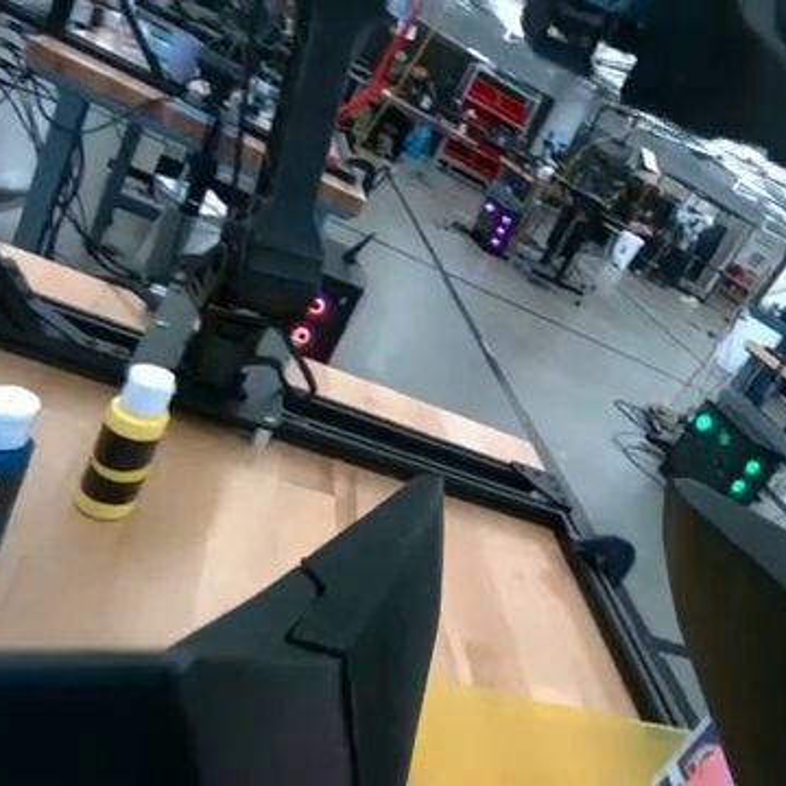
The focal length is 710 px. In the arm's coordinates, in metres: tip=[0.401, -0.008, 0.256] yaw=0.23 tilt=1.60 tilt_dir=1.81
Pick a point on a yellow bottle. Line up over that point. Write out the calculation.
Yellow bottle: at (136, 415)
Spot straight below the gripper: below the image
Offset right in the image ≈ -0.152 m
Offset up in the image ≈ 0.291 m
Image right, in the arm's axes = (cos(yaw), sin(yaw)) = (cos(0.23), sin(0.23)) = (0.974, 0.228)
Image up, in the arm's axes = (-sin(yaw), cos(yaw)) = (-0.228, 0.974)
Move = offset right × image right + offset up × image up = -0.152 × (0.974, 0.228) + 0.291 × (-0.228, 0.974) = (-0.214, 0.249) m
New position = tip + move = (0.401, -0.008) + (-0.214, 0.249) = (0.187, 0.241) m
Distance to move = √((-0.214)² + 0.249²) = 0.328 m
Lined up before the move (within 0.02 m)? 0.328 ≥ 0.02, so no
